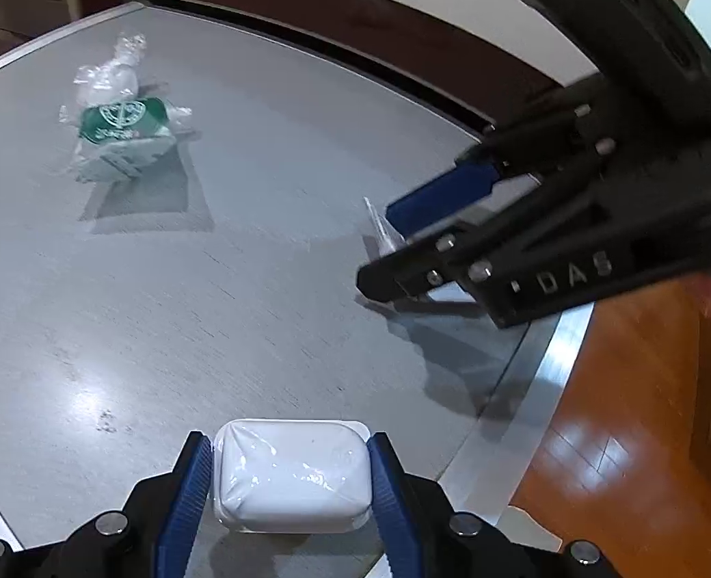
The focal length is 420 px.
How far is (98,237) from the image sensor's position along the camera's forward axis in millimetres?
169

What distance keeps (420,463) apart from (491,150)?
0.13 meters

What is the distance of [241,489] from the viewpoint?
3.83 inches

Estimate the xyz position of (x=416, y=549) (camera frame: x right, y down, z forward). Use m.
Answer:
(0.013, 0.049, 0.069)

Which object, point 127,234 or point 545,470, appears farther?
point 545,470

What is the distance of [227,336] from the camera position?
0.506 feet

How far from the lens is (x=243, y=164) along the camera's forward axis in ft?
0.71

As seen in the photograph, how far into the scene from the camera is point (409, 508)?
0.265 feet

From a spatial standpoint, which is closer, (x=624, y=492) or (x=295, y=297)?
(x=295, y=297)

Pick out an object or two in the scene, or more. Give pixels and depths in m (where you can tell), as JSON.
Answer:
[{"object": "green-and-white plastic bag", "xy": [123, 133], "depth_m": 0.171}, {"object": "small white plastic tray", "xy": [292, 478], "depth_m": 0.101}, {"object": "grey table", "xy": [31, 310], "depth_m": 0.139}, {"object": "crumpled clear wrapper", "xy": [109, 78]}]

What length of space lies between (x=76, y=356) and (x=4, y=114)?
246 millimetres

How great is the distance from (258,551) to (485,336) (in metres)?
0.13

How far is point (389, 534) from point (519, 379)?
108 millimetres

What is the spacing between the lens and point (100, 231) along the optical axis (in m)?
0.17

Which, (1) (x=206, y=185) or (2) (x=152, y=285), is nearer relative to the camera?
(2) (x=152, y=285)

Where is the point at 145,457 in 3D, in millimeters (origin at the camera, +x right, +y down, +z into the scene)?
(-70, 56, 120)

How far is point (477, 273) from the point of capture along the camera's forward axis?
0.340 feet

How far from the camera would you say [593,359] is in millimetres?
1182
